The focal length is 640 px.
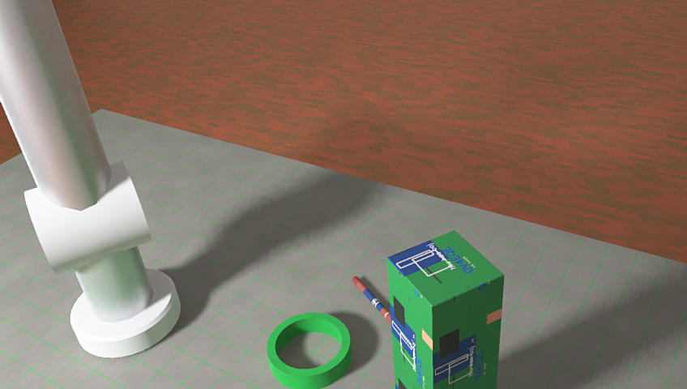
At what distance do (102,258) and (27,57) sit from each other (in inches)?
9.19

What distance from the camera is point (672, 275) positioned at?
0.795m

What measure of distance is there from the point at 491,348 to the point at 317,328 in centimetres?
26.0

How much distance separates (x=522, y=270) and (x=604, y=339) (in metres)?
0.138

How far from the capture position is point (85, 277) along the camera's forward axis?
0.728 m

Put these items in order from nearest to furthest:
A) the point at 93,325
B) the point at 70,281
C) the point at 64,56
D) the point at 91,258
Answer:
the point at 64,56
the point at 91,258
the point at 93,325
the point at 70,281

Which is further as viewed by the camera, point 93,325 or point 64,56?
point 93,325

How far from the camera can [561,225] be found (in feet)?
6.932

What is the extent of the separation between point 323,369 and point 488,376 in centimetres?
18.9

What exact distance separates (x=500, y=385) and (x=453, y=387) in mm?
140

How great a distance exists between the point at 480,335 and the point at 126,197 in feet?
1.303

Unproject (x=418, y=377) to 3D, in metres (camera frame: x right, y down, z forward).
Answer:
(0.068, 0.165, 0.578)

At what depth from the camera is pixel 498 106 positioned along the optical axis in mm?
2827

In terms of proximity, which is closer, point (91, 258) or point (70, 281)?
point (91, 258)

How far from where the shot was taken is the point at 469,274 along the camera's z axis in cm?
52.4

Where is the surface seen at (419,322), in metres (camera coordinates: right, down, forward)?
(0.063, 0.106, 0.533)

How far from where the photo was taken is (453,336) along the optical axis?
1.740 ft

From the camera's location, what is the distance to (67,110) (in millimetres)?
628

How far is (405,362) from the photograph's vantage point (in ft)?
1.959

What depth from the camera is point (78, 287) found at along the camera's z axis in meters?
0.878

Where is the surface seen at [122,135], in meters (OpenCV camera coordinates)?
(-0.425, -0.113, 1.236)

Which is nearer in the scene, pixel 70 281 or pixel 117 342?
pixel 117 342

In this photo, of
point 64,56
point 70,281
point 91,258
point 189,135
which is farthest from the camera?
point 189,135
